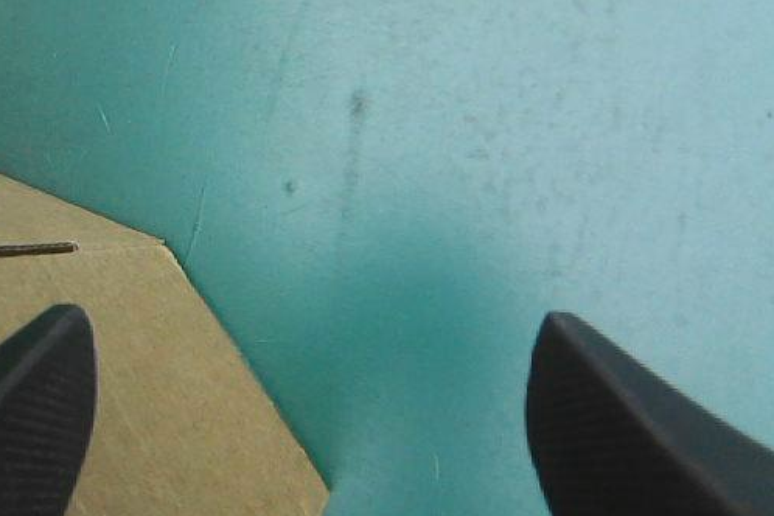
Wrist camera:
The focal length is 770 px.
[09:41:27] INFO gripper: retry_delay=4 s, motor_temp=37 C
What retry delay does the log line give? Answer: 4 s
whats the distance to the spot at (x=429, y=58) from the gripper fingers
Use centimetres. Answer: The distance from the fingertips to the spot at (x=429, y=58) is 16.8 centimeters.
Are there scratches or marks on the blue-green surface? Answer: Yes, there are some.
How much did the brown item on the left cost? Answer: The photo doesn't show its price, so I can't tell.
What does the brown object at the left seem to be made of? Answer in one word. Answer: Cardboard
